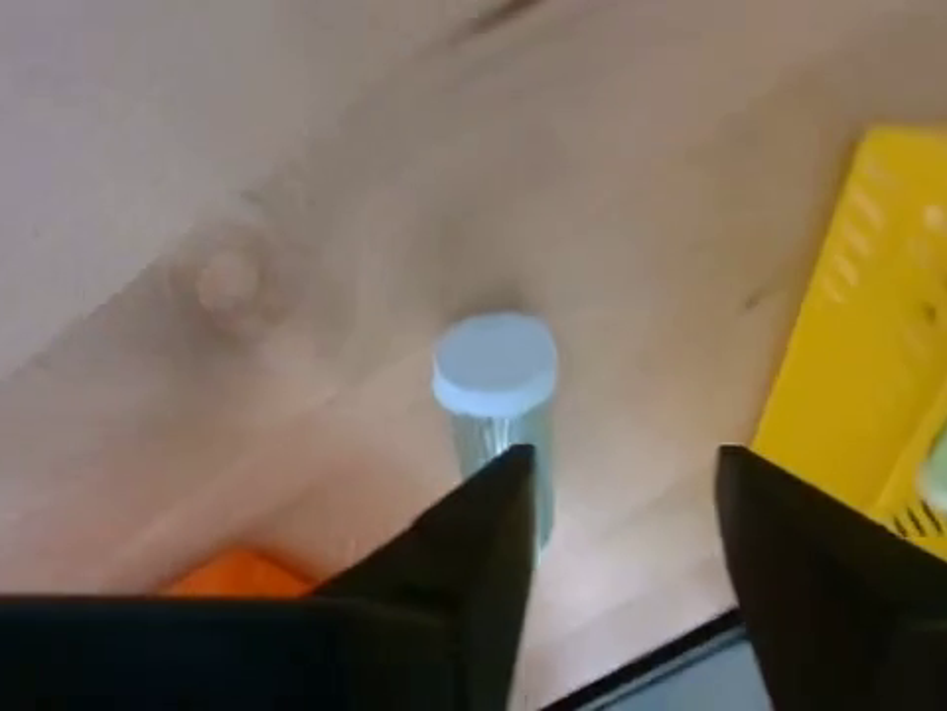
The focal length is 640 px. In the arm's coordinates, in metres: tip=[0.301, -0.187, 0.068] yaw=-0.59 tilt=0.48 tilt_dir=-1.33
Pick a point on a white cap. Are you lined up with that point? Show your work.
White cap: pixel (498, 348)
Spot straight below the gripper: (503, 280)
Offset right in the image ~ -0.007 m
Offset up in the image ~ -0.008 m
Image right, in the arm's axes = (cos(yaw), sin(yaw)) = (cos(-0.59), sin(-0.59)) = (0.831, -0.556)
Image up, in the arm's axes = (-sin(yaw), cos(yaw)) = (0.556, 0.831)
Move = offset right * image right + offset up * image up = -0.007 * (0.831, -0.556) + (-0.008) * (0.556, 0.831) = (-0.010, -0.003) m
Target = tip + move = (0.301, -0.187) + (-0.010, -0.003) = (0.291, -0.190) m
Length of the move = sqrt((-0.010)**2 + (-0.003)**2) = 0.010 m
Lined up (within 0.02 m)? 0.010 < 0.02, so yes
